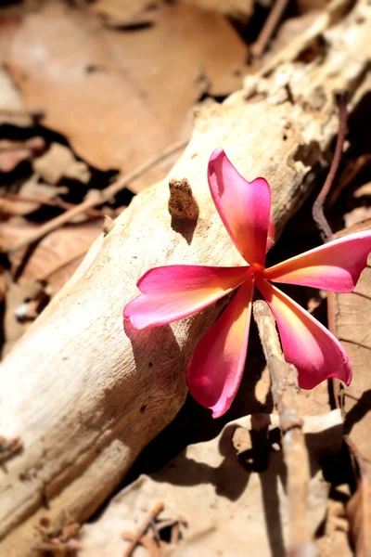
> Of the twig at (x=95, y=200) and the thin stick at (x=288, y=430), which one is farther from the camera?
the twig
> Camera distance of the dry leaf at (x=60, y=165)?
30.1 cm
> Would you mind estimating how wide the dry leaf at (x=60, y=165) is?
1.4 cm
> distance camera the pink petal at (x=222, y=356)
19.7 cm
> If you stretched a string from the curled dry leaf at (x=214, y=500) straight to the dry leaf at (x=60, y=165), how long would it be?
14.8 cm
